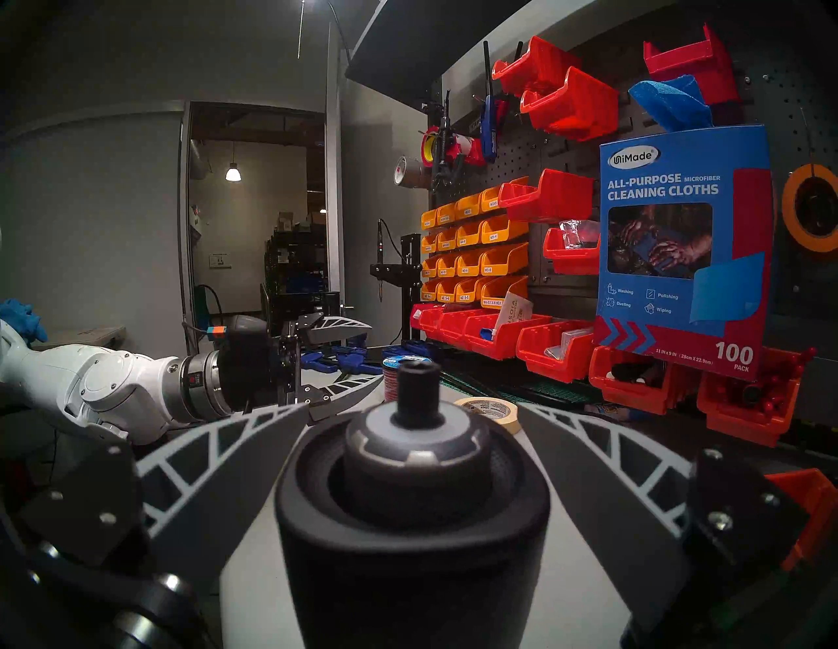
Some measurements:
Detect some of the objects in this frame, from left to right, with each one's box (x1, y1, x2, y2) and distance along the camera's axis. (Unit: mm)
yellow plastic bin: [436, 228, 457, 252], 936 mm
masking tape roll: [455, 397, 521, 434], 526 mm
yellow plastic bin: [455, 277, 492, 304], 849 mm
yellow plastic bin: [456, 251, 482, 277], 857 mm
yellow plastic bin: [456, 221, 483, 248], 849 mm
red plastic bin: [465, 313, 551, 360], 596 mm
yellow plastic bin: [480, 242, 528, 276], 691 mm
yellow plastic bin: [480, 215, 529, 244], 780 mm
yellow plastic bin: [481, 275, 528, 309], 777 mm
red plastic bin: [492, 36, 580, 97], 495 mm
red plastic bin: [499, 169, 594, 223], 523 mm
red plastic bin: [516, 321, 594, 383], 538 mm
red plastic bin: [520, 67, 618, 141], 452 mm
red plastic bin: [542, 228, 600, 275], 445 mm
red plastic bin: [589, 346, 701, 415], 338 mm
blue cloth: [629, 75, 713, 132], 261 mm

